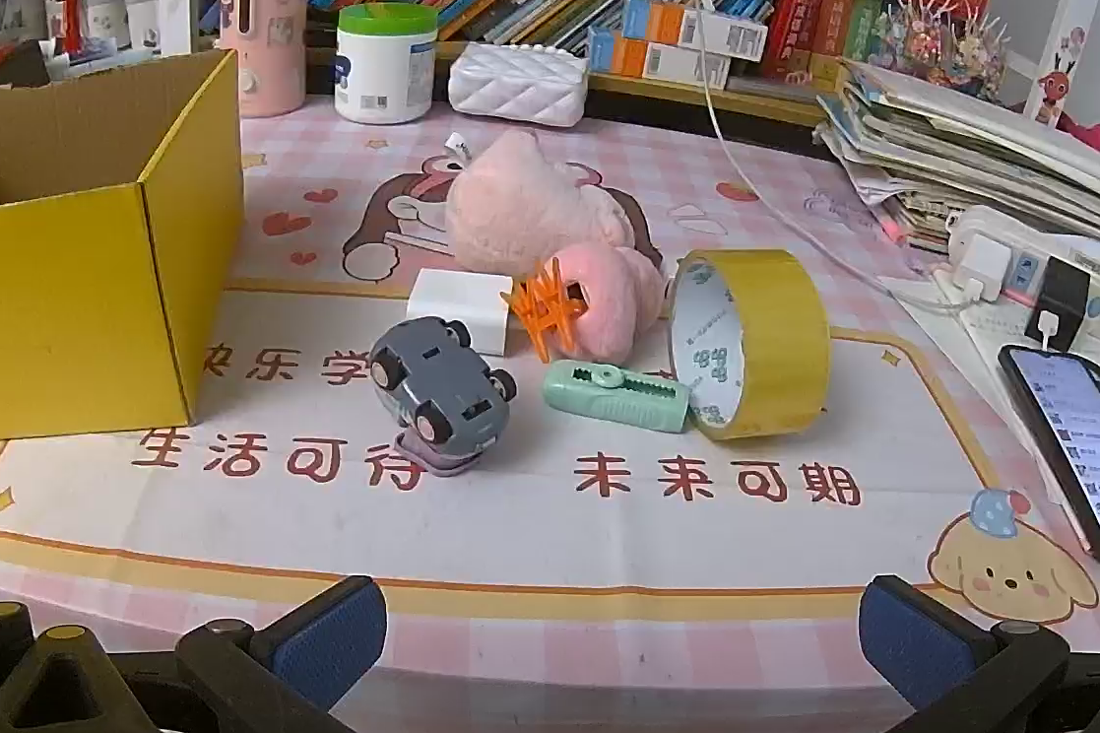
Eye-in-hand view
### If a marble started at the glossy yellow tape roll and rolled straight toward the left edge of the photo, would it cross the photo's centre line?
yes

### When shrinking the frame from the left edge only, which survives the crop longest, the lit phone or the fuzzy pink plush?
the lit phone

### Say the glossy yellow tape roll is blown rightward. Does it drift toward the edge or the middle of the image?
the edge

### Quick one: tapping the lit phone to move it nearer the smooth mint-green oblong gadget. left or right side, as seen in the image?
right

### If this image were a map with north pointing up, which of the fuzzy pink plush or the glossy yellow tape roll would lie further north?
the fuzzy pink plush

